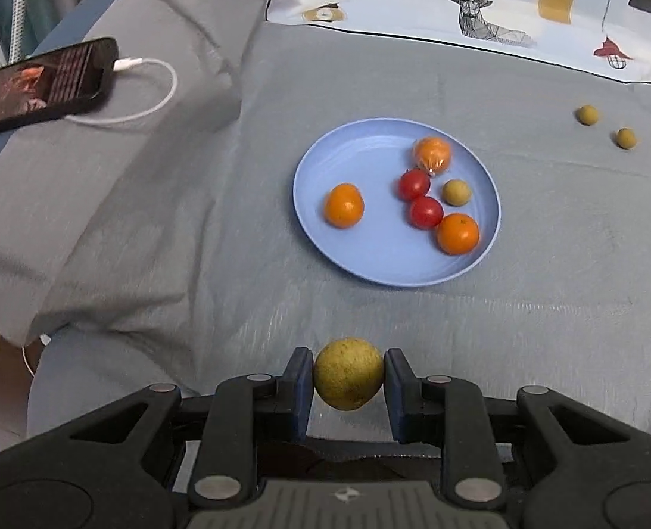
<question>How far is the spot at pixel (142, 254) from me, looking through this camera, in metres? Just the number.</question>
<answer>0.298</answer>
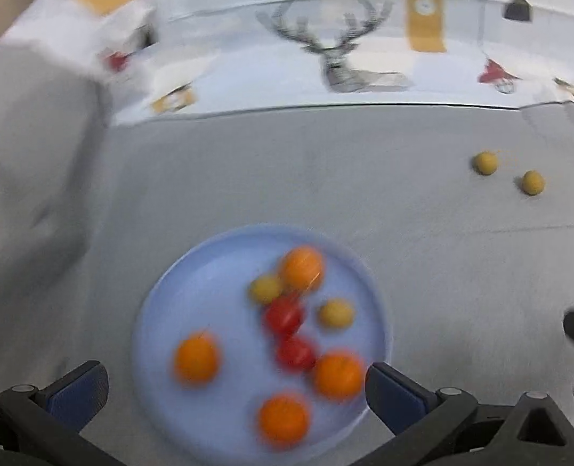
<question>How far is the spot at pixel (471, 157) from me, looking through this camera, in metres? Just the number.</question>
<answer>0.419</answer>
